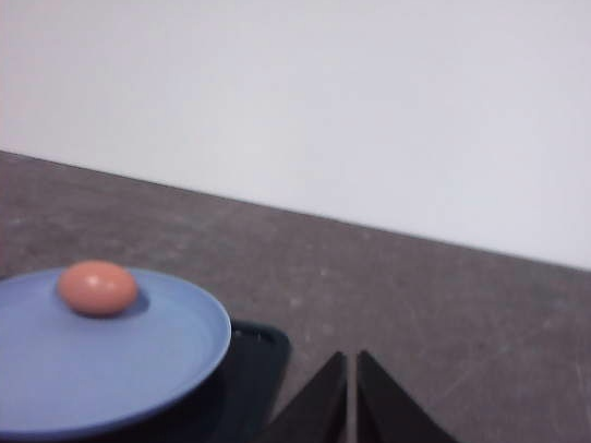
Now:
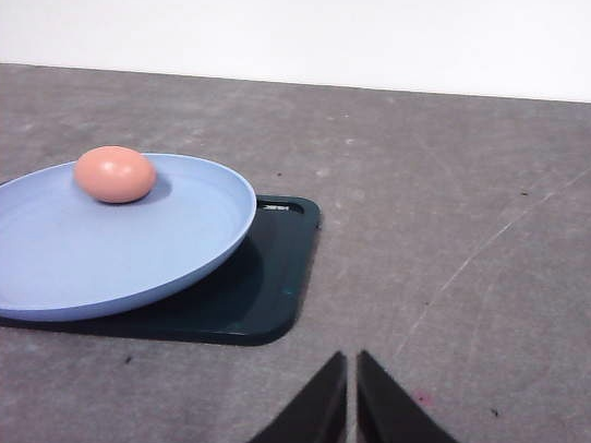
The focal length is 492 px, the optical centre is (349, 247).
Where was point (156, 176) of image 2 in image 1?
[137, 293]
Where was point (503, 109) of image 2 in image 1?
[466, 257]
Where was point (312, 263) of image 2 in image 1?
[275, 399]
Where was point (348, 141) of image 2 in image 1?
[323, 272]
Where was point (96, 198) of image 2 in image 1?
[75, 309]
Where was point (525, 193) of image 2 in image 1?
[481, 345]
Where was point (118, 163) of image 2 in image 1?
[103, 278]
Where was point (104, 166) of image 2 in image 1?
[89, 280]
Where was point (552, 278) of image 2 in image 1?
[501, 439]
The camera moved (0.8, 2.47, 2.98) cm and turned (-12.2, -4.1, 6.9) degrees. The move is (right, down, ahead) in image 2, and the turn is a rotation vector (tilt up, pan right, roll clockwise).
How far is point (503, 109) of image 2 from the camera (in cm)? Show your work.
Match in image 1: (466, 257)
Lens distortion: small
With the camera's turn undone = (466, 257) rotated by (12.2, 4.1, -6.9) degrees = (501, 133)
Shift in y = 133 - 109 = 24 px
Pixels from centre = 133 - 247 = -114 px
Depth = (focal length * move down - pixels from centre * move ahead) / shift = (492 * 2.47 - (-114) * 2.98) / 24 = (1215.24 - (-339.72)) / 24 = 1554.96 / 24 = 64.8 cm
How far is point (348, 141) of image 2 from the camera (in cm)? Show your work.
Match in image 1: (323, 272)
Lens distortion: small
With the camera's turn undone = (323, 272) rotated by (12.2, 4.1, -6.9) degrees = (355, 168)
Shift in y = 168 - 141 = 27 px
Pixels from centre = 168 - 247 = -79 px
Depth = (focal length * move down - pixels from centre * move ahead) / shift = (492 * 2.47 - (-79) * 2.98) / 27 = (1215.24 - (-235.42)) / 27 = 1450.66 / 27 = 53.7 cm
